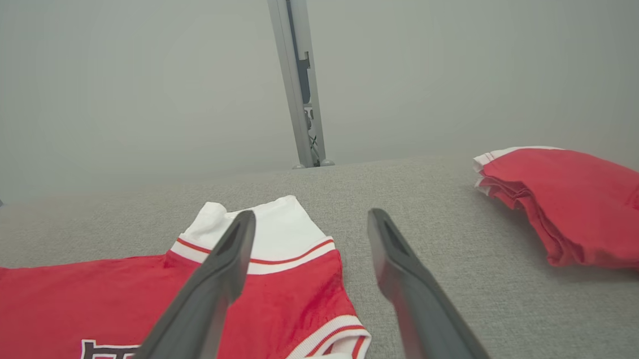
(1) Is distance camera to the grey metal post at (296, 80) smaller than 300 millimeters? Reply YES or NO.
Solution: NO
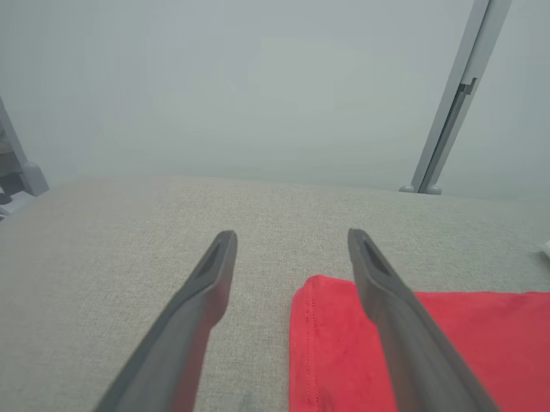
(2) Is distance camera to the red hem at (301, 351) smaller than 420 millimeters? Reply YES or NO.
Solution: YES
